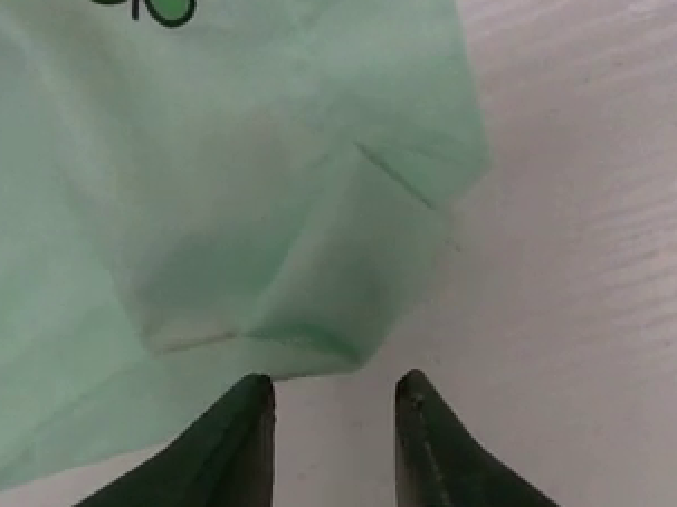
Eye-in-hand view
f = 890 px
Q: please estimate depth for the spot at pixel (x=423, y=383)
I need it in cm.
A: 14
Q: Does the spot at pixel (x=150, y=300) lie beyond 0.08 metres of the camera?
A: yep
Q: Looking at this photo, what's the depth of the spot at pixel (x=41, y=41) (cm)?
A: 17
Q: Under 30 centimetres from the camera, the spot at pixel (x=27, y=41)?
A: yep
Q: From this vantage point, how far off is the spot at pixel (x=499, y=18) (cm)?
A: 16
